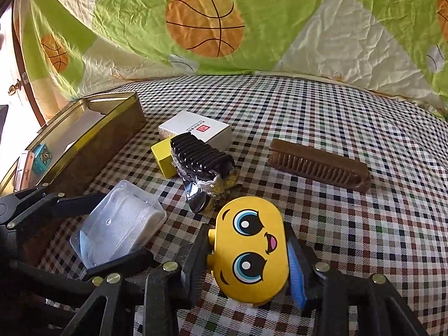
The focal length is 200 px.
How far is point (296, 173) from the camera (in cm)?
17.4
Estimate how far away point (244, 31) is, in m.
0.277
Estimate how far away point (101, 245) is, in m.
0.116
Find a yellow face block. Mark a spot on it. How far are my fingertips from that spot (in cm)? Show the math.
Where the fingertips would meet: pixel (246, 232), depth ~ 12.9 cm
Yellow face block: pixel (251, 250), depth ~ 9.4 cm
Forward = object depth - fingertip depth = 9.4 - 12.9 = -3.5 cm
Right of the fingertips ~ 0.2 cm
Down from the fingertips ~ 0.0 cm
Total distance = sqrt(forward**2 + right**2 + down**2) = sqrt((-3.5)**2 + 0.2**2 + 0.0**2) = 3.5 cm
